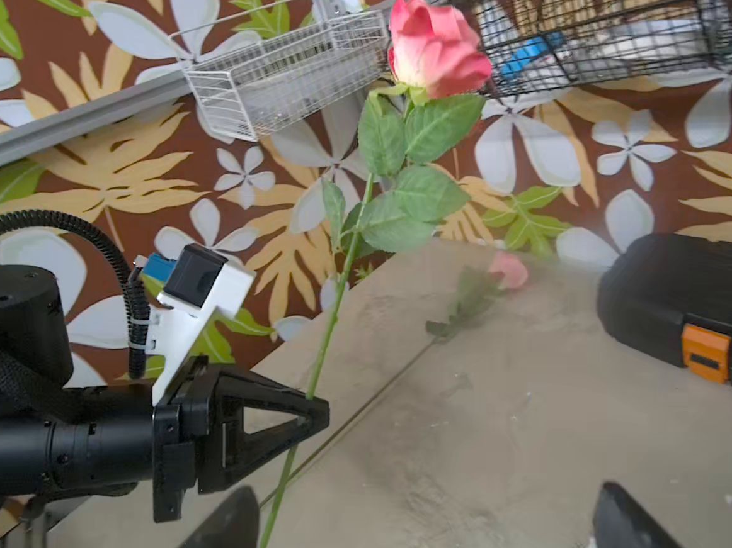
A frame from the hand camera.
Report the horizontal and vertical correction that brings the gripper in line with the pink rose at pixel (436, 60). Measure in millimeters.
Right 5 millimetres / up 77 millimetres.
Along the line the hand is pointing, how far ahead of the fingertips does the pink rose at pixel (436, 60) lie (millimeters)?
213 millimetres.
